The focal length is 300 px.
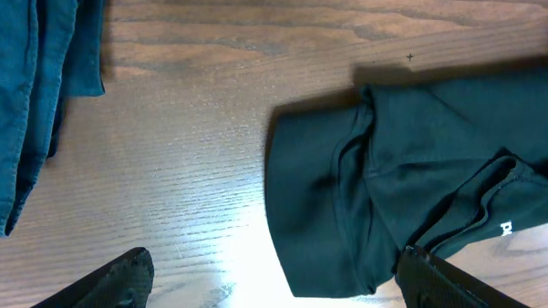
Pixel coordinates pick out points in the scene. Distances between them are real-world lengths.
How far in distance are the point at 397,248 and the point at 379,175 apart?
7.4 cm

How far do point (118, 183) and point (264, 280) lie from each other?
154 mm

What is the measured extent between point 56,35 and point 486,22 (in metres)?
0.33

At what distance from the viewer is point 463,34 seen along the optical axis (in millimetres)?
258

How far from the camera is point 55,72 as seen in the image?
0.575 ft

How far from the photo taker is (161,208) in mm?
248

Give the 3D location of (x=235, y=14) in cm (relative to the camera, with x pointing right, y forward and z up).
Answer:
(-3.0, 22.9, 10.8)

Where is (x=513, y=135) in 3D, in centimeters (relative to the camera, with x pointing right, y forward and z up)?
(21.2, 25.7, 1.7)

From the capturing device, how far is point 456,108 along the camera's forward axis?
0.25m

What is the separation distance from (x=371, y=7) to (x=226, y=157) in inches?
6.76

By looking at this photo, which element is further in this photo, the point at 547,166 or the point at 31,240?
the point at 547,166

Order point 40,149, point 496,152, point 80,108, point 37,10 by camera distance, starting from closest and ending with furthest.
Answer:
point 37,10, point 40,149, point 80,108, point 496,152

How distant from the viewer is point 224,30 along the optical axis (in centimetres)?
23.0

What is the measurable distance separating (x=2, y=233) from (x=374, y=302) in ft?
1.01

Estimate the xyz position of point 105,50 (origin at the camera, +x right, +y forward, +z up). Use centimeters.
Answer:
(-12.6, 22.1, 7.7)

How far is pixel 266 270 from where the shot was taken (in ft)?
0.89

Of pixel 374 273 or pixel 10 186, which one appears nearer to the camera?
pixel 10 186

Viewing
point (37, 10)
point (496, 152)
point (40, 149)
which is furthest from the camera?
point (496, 152)

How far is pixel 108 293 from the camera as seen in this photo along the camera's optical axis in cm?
7.2

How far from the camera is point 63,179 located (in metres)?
0.23

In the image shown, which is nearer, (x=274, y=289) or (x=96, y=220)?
(x=96, y=220)

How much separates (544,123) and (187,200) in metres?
0.32

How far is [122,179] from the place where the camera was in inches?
9.42
